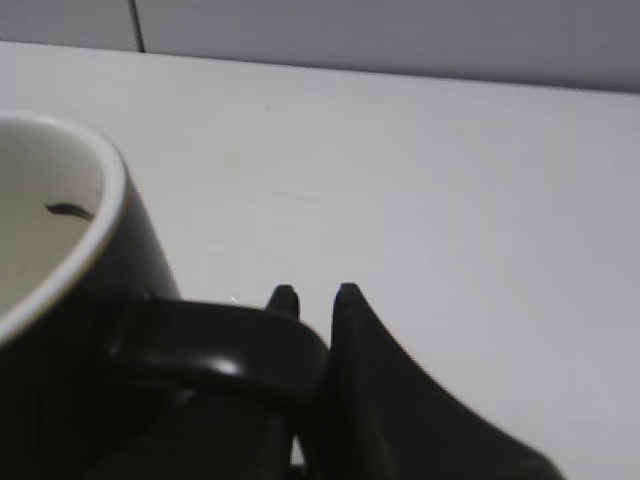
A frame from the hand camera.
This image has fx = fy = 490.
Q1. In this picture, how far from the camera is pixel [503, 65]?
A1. 32.3 cm

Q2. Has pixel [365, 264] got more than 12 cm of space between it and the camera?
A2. Yes

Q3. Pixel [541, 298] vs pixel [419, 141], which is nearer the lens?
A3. Pixel [541, 298]

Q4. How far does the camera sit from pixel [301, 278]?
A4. 19.3 cm

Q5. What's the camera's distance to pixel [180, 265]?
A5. 19.5 cm

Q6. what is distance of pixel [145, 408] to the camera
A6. 7.9 cm

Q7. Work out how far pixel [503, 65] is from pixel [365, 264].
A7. 19.9 cm

